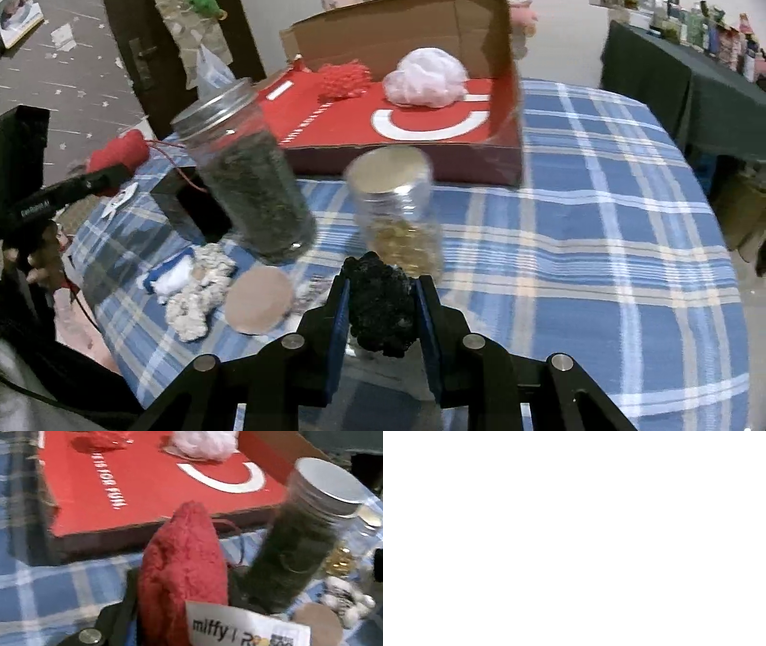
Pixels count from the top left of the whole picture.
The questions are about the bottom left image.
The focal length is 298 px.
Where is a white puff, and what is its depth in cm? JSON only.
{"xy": [205, 434], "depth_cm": 40.9}
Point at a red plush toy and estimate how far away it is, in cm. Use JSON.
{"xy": [183, 592], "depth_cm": 8.3}
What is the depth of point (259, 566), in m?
0.235
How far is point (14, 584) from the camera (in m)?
0.207
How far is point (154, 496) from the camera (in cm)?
33.8
